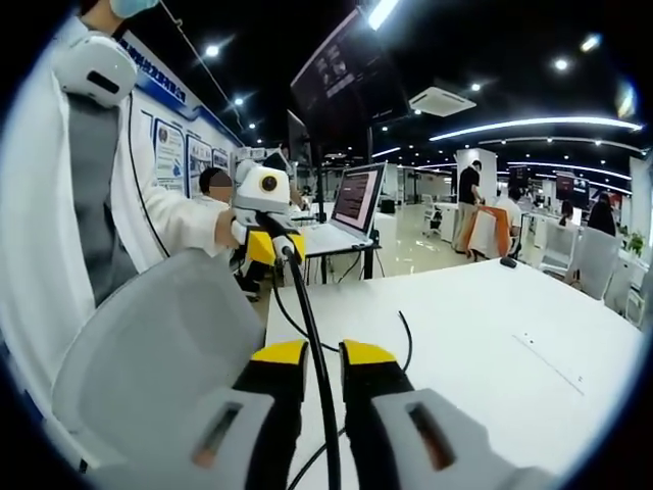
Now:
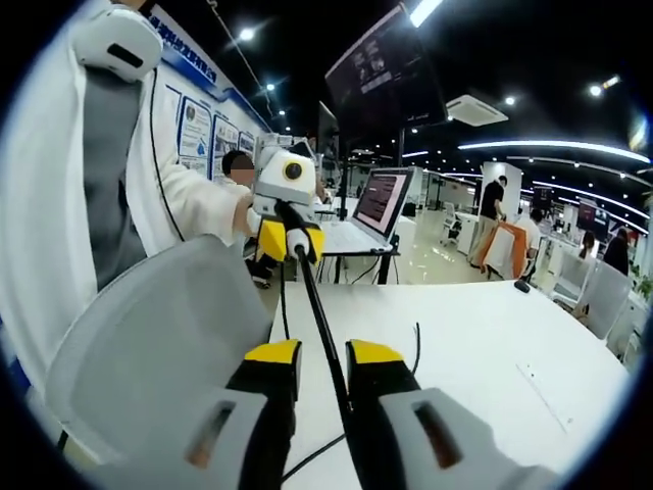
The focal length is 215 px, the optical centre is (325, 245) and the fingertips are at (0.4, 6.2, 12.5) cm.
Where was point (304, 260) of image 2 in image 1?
[292, 259]
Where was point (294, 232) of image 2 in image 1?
[278, 238]
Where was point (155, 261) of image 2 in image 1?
[147, 275]
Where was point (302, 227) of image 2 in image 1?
[284, 233]
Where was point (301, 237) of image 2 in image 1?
[285, 241]
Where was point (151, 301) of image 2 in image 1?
[147, 314]
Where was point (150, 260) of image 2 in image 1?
[142, 275]
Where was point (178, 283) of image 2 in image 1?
[170, 295]
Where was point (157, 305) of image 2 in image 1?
[153, 317]
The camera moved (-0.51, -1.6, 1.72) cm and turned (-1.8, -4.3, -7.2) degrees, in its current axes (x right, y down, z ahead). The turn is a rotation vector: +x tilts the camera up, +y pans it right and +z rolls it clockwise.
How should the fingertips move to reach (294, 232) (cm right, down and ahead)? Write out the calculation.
Match in image 1: (278, 238)
Lens distortion: small
Without the rotation = (278, 238) rotated by (1.8, 4.3, 7.2) degrees = (296, 227)
Shift in y = 227 − 232 = -5 px, too small to triangulate
Estimated depth ≈ 22.1 cm
Right of the camera = (x − centre x) × depth ÷ focal length = (294 − 325) × 22.1 ÷ 215 = -3.2 cm
Down from the camera = (y − centre y) × depth ÷ focal length = (232 − 245) × 22.1 ÷ 215 = -1.3 cm
Offset = (right, down, depth) − fingertips = (-3.2, -1.3, 22.1) − (0.4, 6.2, 12.5) = (-3.6, -7.5, 9.6) cm
Between the fingers? no
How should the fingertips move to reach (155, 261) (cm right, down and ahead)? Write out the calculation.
Match in image 1: (147, 275)
Lens distortion: too large to triangulate
Estimated depth ≈ 22.1 cm
Right of the camera ≈ -22.8 cm
Down from the camera ≈ 2.1 cm
Offset = (right, down, depth) − fingertips = (-22.8, 2.1, 22.1) − (0.4, 6.2, 12.5) = (-23.2, -4.1, 9.6) cm
Between the fingers? no
